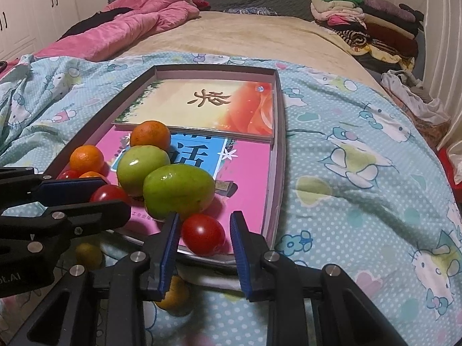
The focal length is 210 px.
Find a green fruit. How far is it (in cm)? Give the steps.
Position in the image: (184, 189)
Opposite edges: (143, 192), (214, 192)
Apparent span = 214 - 143 = 71 px
Real span ≈ 5.0 cm
Distance from the camera = focal length * real span / apparent span = 210 * 5.0 / 71 = 14.8 cm
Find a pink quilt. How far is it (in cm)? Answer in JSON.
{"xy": [159, 6], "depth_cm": 110.2}
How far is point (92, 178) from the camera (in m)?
0.136
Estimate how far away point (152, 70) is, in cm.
34.2
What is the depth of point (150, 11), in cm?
108.7
